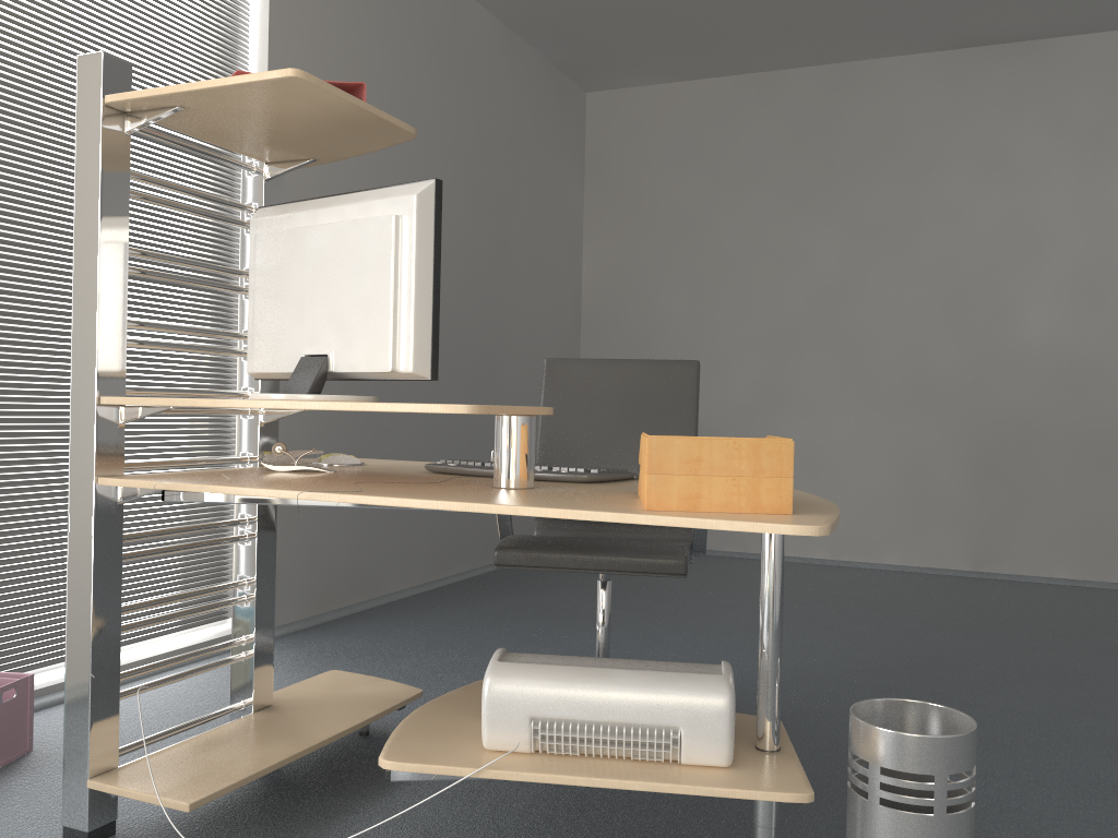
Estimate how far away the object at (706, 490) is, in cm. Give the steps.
Edges: (638, 490), (792, 497)
True span: about 26.2 cm
Span in the image = sqrt((792 - 638)^2 + (497 - 490)^2) = 154 px
Focal length: about 970 px
Depth = focal length * true span / span in the image = 970 * 26.2 / 154 = 165.0 cm
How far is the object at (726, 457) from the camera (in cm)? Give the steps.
Edges: (639, 453), (793, 457)
True span: about 26.2 cm
Span in the image = sqrt((793 - 639)^2 + (457 - 453)^2) = 154 px
Depth = focal length * true span / span in the image = 970 * 26.2 / 154 = 165.0 cm
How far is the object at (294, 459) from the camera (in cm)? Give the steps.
Edges: (259, 463), (327, 465)
True span: about 16.0 cm
Span in the image = sqrt((327 - 259)^2 + (465 - 463)^2) = 68 px
Depth = focal length * true span / span in the image = 970 * 16.0 / 68 = 228.2 cm
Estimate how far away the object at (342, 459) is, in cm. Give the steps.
Edges: (314, 463), (364, 463)
True span: about 12.7 cm
Span in the image = 364 - 314 = 50 px
Depth = focal length * true span / span in the image = 970 * 12.7 / 50 = 246.4 cm
